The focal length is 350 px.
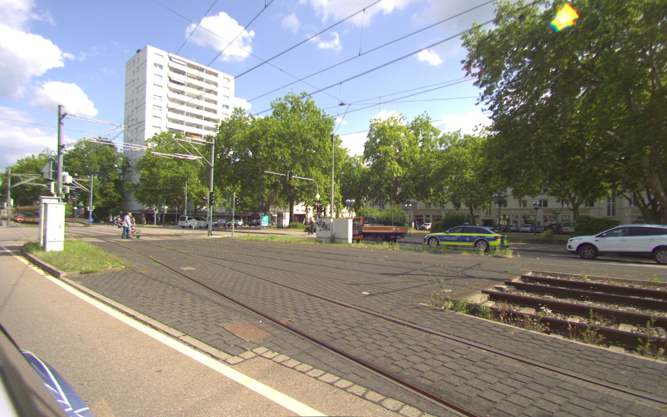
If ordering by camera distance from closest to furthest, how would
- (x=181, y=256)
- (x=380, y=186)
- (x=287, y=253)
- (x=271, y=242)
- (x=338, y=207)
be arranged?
(x=181, y=256) < (x=287, y=253) < (x=271, y=242) < (x=338, y=207) < (x=380, y=186)

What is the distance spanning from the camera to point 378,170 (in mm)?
77916

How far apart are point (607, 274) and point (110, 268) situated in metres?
14.1

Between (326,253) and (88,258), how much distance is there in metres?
8.60

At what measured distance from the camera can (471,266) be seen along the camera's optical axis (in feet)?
36.9

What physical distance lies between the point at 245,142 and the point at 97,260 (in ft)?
121

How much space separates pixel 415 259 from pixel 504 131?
17.8m

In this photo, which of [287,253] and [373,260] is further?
[287,253]

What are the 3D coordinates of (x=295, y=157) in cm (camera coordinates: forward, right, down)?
(5024, -483, -697)

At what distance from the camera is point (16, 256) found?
12.8 m

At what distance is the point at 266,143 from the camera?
4654 centimetres

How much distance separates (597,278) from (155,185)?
79.5 m

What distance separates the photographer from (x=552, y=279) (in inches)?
386

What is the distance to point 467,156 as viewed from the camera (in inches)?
2171

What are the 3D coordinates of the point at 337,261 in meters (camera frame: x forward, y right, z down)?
(12.21, 0.34, 1.85)

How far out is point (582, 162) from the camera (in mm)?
26939

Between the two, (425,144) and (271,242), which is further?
(425,144)

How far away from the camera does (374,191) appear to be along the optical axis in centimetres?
7074

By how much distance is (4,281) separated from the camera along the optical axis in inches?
317

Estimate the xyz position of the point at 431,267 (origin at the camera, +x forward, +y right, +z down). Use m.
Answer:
(10.67, 3.17, 1.80)

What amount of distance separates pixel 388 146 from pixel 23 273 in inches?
2546

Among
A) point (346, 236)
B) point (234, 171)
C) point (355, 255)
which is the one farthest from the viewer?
point (234, 171)

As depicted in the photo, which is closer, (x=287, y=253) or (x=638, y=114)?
(x=287, y=253)
